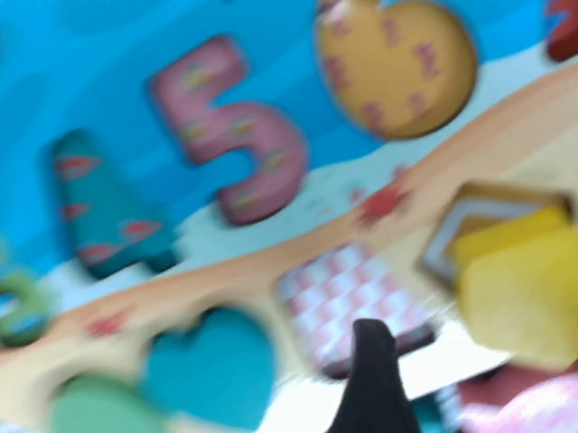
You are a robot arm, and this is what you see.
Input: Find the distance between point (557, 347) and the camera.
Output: 122 millimetres
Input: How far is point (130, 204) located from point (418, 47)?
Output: 74 millimetres
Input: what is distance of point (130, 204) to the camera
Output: 131 millimetres
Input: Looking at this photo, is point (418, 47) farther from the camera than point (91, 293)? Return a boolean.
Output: false
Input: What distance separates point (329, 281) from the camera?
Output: 136 millimetres
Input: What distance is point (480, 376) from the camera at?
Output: 143 millimetres
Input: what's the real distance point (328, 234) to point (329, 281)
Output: 15 millimetres
